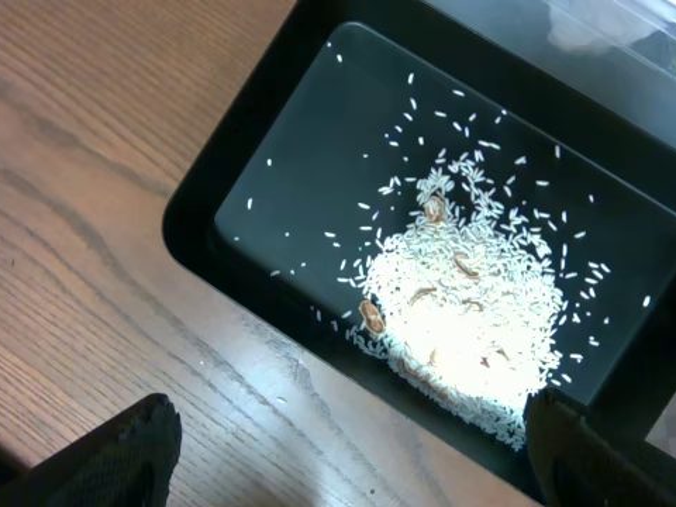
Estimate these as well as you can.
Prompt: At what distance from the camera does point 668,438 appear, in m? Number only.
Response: 0.257

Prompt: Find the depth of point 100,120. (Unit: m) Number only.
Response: 0.299

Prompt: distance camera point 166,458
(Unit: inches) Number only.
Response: 3.7

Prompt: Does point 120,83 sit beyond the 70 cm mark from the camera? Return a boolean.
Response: false

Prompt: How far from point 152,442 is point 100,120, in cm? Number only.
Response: 27.1

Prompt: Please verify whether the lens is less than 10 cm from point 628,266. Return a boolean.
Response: false

